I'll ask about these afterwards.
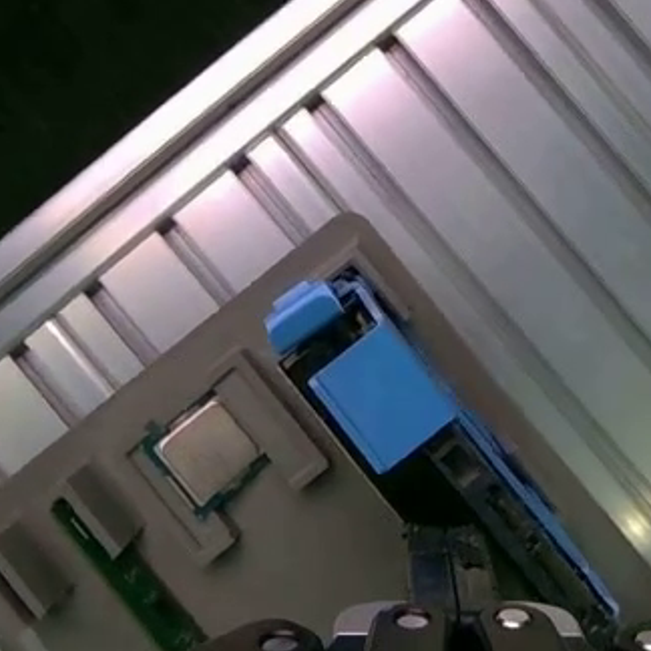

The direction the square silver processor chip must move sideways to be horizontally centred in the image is right.
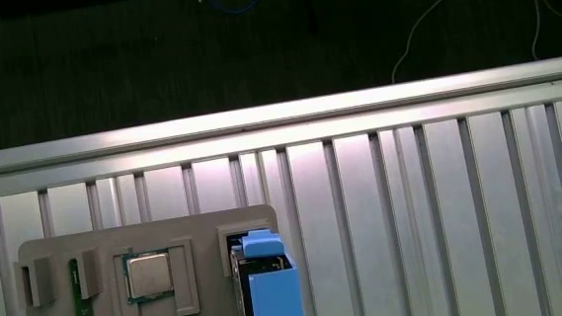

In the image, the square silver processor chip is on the left.
